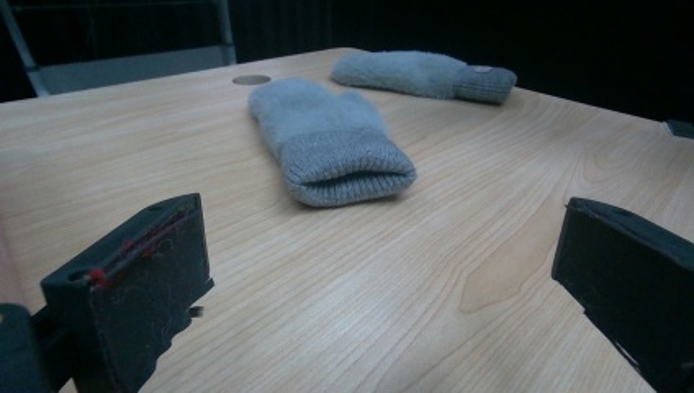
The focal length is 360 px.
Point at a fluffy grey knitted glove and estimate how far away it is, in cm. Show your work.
Location: (423, 74)
Edges: (337, 63), (513, 85)
Span in pixels = √((513 - 337)² + (85 - 63)²) = 177 px
Actual span ≈ 21.0 cm
Distance = focal length × actual span / span in pixels = 360 × 21.0 / 177 = 42.7 cm
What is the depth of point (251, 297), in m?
0.167
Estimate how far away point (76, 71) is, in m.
1.240
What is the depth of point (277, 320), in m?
0.156
